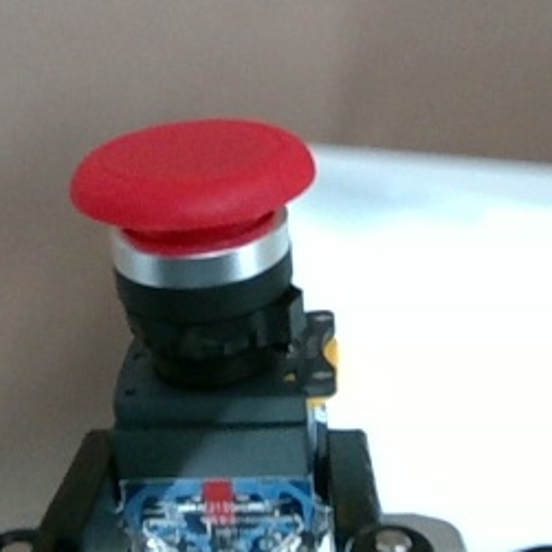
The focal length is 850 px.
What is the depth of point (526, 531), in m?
0.352
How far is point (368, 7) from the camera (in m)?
0.373
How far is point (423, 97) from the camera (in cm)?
38.8
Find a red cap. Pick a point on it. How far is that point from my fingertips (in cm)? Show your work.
Where the fingertips would meet: pixel (224, 473), depth ≈ 16.4 cm
Red cap: pixel (190, 188), depth ≈ 13.6 cm
Forward = object depth - fingertip depth = 13.6 - 16.4 = -2.8 cm
Right of the fingertips ≈ -0.3 cm
Down from the fingertips ≈ -5.6 cm
Straight-line distance = sqrt(forward^2 + right^2 + down^2) = sqrt((-2.8)^2 + (-0.3)^2 + (-5.6)^2) = 6.3 cm
